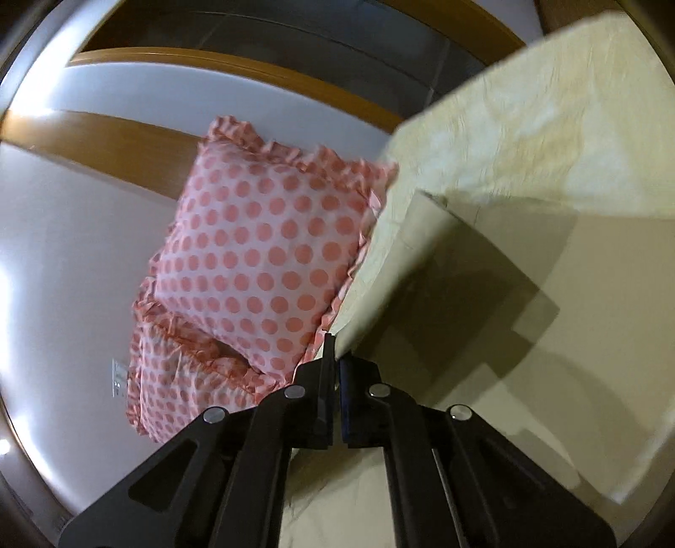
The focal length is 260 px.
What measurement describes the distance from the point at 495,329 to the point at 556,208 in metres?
0.071

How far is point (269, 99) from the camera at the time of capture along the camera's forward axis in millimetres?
483

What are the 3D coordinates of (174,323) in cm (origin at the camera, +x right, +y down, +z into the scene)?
(-37.0, 10.9, 49.8)

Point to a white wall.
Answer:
(63, 253)

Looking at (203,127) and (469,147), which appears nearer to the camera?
(469,147)

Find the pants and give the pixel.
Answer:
(443, 261)

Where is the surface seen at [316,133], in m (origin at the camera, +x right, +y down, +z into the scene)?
(-0.049, -0.313, 0.513)

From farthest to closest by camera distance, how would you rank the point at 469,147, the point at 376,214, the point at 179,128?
the point at 179,128 > the point at 376,214 > the point at 469,147

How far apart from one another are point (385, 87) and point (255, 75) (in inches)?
21.39

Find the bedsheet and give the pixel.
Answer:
(549, 106)

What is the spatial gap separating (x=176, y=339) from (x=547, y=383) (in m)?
0.640

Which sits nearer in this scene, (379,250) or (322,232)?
(379,250)

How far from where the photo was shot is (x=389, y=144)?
1.406ft

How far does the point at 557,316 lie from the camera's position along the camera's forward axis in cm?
8.2

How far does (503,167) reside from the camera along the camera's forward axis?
0.135 meters

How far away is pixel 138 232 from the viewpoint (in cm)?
49.9

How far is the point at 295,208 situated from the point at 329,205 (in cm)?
4.8

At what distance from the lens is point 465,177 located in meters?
0.175

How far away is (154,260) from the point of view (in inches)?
19.92

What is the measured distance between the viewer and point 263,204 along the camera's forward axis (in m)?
0.366
